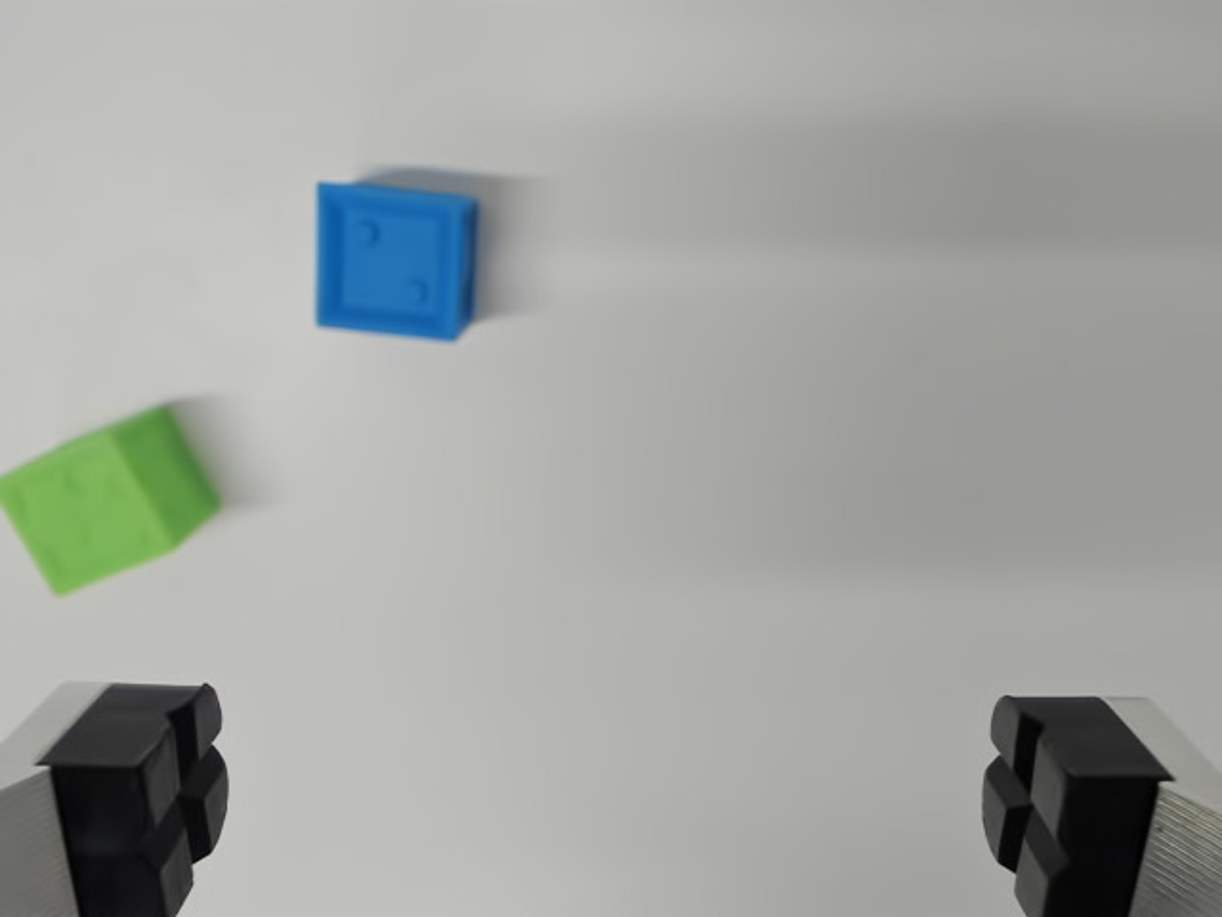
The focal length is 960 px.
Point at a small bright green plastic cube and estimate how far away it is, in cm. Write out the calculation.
Pixel: (105, 501)
Opposite edges: (80, 438), (140, 563)
Span in pixels = √((140 - 80)² + (563 - 438)²) = 139 px
Real span ≈ 5.5 cm
Depth = focal length · real span / span in pixels = 960 · 5.5 / 139 = 38.0 cm
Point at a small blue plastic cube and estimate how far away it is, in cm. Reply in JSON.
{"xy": [398, 258], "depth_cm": 37.1}
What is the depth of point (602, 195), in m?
0.412
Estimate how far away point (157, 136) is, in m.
0.403
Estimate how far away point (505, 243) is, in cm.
41.6
